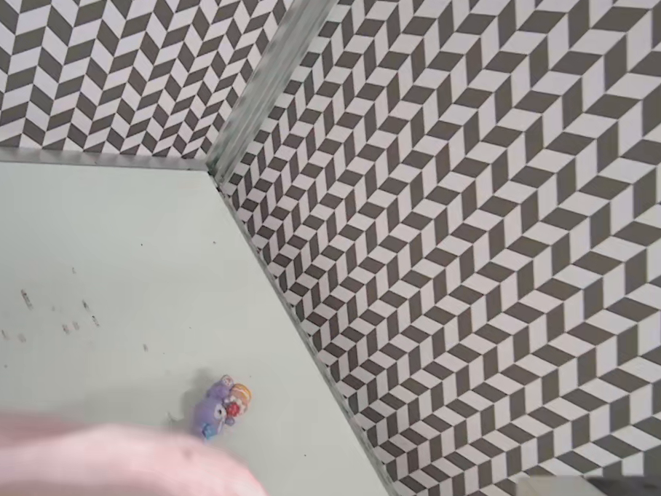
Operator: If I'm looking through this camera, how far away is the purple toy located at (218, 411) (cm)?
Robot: 45.1 centimeters.
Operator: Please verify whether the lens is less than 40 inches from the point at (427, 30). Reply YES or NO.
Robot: YES.
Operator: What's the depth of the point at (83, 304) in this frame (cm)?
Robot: 45.7 centimeters.
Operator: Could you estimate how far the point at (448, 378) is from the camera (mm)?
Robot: 594 millimeters.
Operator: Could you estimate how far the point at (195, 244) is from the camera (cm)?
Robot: 61.5 centimeters.
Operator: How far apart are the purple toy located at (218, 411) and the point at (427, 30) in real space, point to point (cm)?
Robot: 43.9 centimeters.
